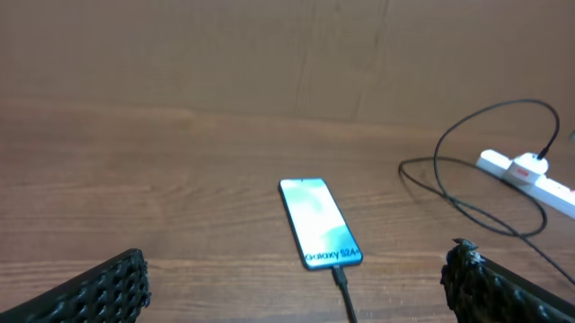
What left-right shift would put the TCP in line with the phone @ 328,247? Right 5 cm.
How far should I advance the hand so its fingertips are level with the phone @ 328,247? Approx. 21 cm.
